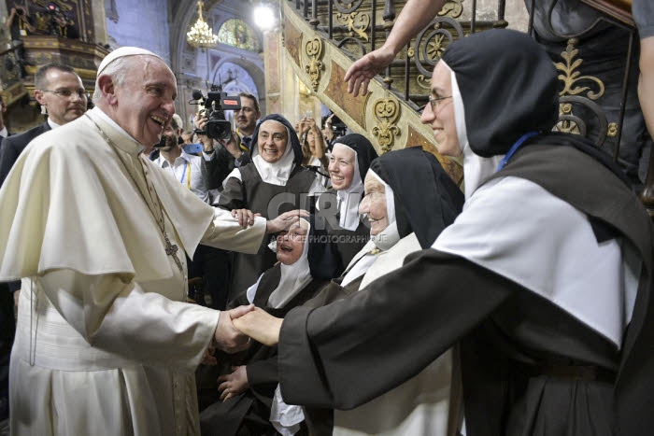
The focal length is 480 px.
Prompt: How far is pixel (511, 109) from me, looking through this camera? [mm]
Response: 782 mm

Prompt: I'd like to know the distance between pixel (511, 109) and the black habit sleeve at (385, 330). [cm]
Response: 41.3 cm

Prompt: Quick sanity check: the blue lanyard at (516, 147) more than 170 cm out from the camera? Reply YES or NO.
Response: NO

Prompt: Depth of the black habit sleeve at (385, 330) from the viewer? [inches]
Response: 30.7 in

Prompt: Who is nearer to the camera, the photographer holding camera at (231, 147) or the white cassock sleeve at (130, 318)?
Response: the white cassock sleeve

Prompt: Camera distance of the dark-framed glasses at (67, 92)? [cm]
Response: 175.4 cm

